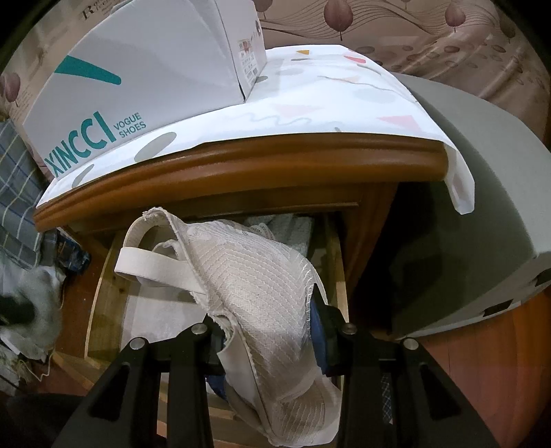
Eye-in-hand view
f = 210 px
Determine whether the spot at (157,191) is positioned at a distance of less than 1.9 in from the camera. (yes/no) No
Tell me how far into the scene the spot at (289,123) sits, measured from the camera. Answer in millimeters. I'd estimate 93 mm.
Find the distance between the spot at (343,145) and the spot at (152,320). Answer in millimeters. It's about 342 mm.
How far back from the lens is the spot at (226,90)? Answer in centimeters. 11.6 cm, roughly.
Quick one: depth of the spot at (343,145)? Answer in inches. 3.6 in.
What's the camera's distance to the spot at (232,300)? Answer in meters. Its depth is about 0.088 m.
